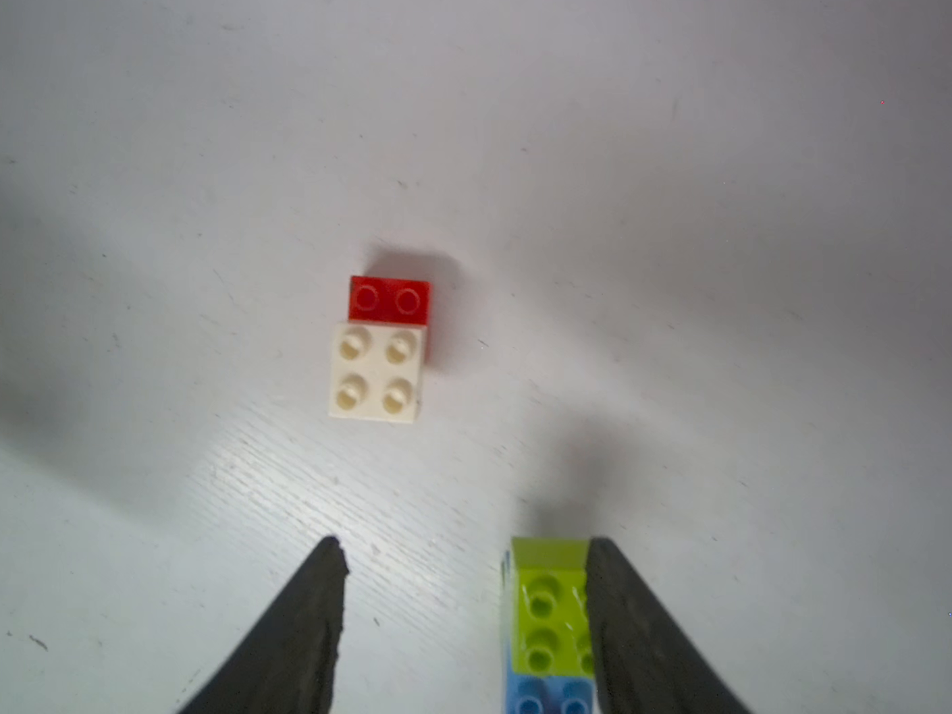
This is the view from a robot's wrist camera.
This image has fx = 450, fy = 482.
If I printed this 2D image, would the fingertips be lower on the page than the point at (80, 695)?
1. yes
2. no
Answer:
2
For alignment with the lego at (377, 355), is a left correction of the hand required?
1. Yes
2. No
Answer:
1
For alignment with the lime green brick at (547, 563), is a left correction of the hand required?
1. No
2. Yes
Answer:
1
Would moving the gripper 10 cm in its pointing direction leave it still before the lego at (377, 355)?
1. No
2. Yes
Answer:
1
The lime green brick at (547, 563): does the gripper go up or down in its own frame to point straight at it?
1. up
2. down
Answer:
2
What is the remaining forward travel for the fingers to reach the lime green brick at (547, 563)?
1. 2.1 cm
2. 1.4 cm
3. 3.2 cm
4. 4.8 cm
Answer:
3
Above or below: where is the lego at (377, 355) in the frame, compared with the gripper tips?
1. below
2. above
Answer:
2
